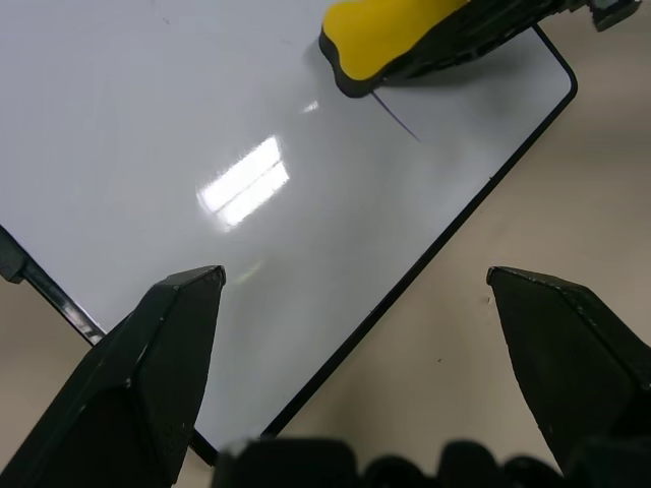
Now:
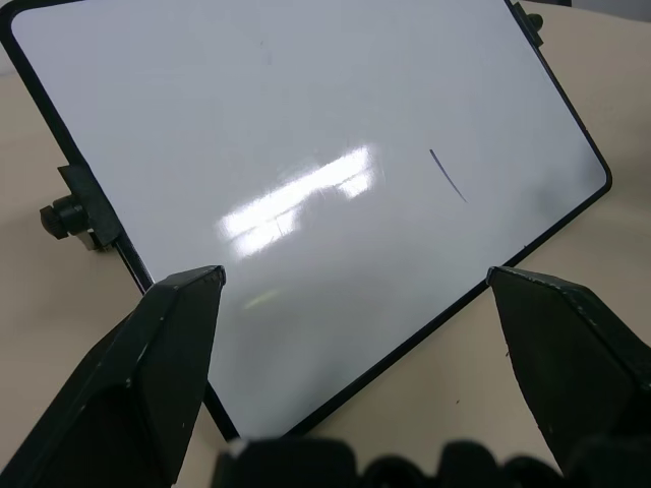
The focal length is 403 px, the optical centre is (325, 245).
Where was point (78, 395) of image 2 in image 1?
on the gripper
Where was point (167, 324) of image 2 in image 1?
on the gripper
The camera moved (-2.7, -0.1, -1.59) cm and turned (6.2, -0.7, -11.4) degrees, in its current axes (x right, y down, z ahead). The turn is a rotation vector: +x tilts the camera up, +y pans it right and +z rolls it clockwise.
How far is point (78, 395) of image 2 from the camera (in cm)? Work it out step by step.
Same point in image 1: it moves with the camera, so can't triangulate
Depth by eye: about 5.6 cm
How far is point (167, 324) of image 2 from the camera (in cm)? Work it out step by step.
Same point in image 1: it moves with the camera, so can't triangulate
Depth by eye: about 6.7 cm
